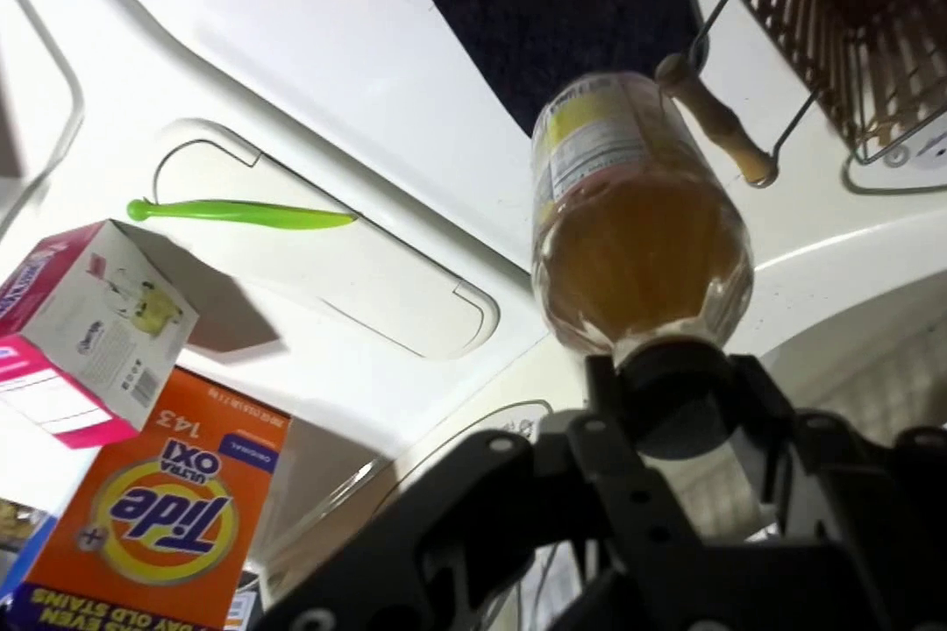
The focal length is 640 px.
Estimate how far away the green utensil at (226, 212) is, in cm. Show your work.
True size ≈ 19.1 cm
Edge pixels: (127, 207), (356, 220)
Size in pixels = √((356 - 127)² + (220 - 207)²) = 229 px
Distance from the camera = focal length × true size / size in pixels = 640 × 19.1 / 229 = 53.4 cm
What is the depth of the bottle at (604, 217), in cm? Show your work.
True size ≈ 6.1 cm
Edge pixels: (532, 228), (729, 199)
Size in pixels = √((729 - 532)² + (228 - 199)²) = 199 px
Distance from the camera = focal length × true size / size in pixels = 640 × 6.1 / 199 = 19.6 cm
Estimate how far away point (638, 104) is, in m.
0.230
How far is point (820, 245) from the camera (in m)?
0.535
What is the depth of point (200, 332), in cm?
65.2
